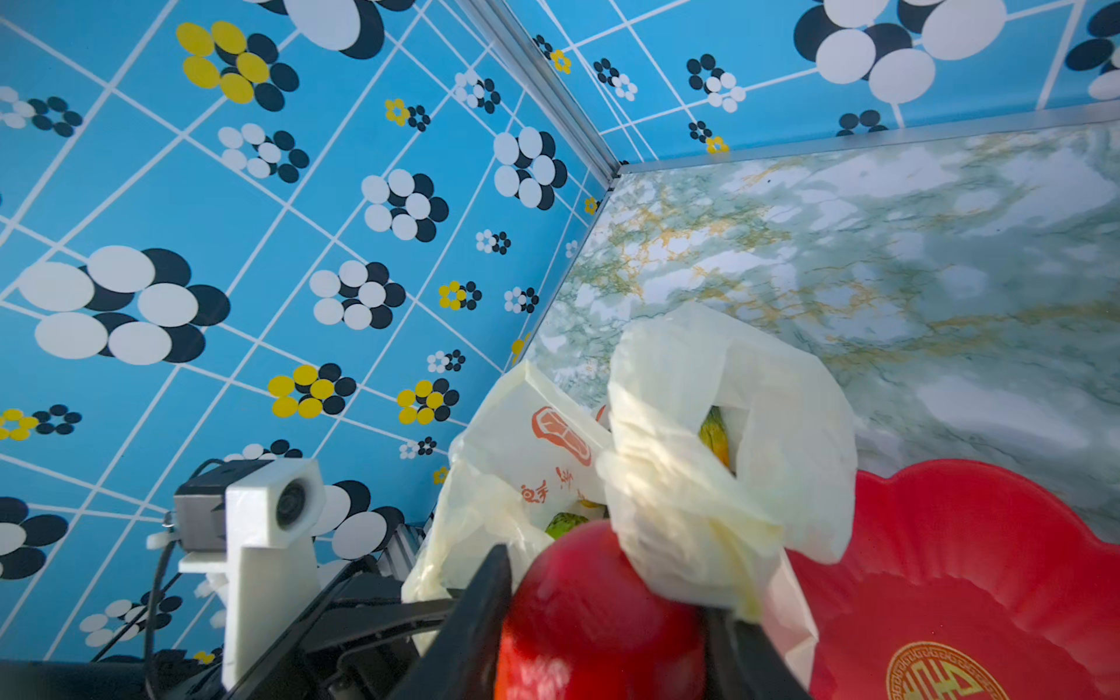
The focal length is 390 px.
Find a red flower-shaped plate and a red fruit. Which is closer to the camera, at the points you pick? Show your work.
Red flower-shaped plate: pixel (966, 604), depth ≈ 24.7 cm
Red fruit: pixel (597, 640), depth ≈ 7.0 cm
Compare the depths: 7.0 < 24.7
Closer: red fruit
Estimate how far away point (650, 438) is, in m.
0.083
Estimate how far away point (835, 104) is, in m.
0.458
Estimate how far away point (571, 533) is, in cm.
8.8
